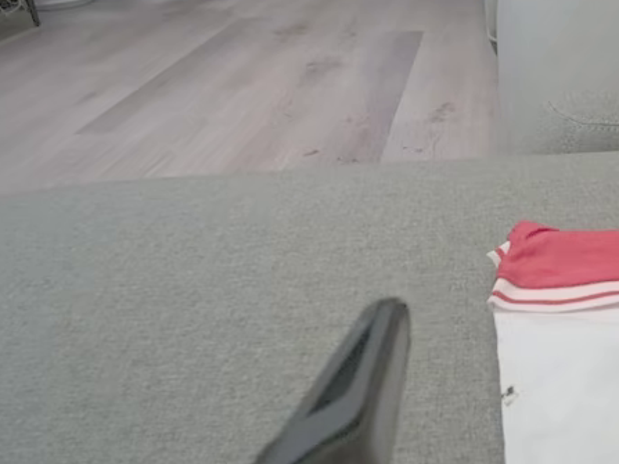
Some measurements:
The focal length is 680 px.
Query: Estimate how far from the lens the surface at 186,349 is. Round it.
Result: Around 29 cm.
Query: Determine whether the surface at 380,187 is located at a distance greater than 60 cm from the camera. (Y/N)
Result: N
Query: How far from the camera would you say the surface at 423,240 is? Round it.
Result: It's about 33 cm away.
Query: how far away is the surface at 186,349 from the surface at 380,187
Round it.
Result: Straight line: 16 cm.
Query: Is the camera closer to the surface at 587,287 than to the surface at 351,402? (Y/N)
Result: N
Query: The surface at 616,398 — depth? Round it.
Result: I'd estimate 19 cm.
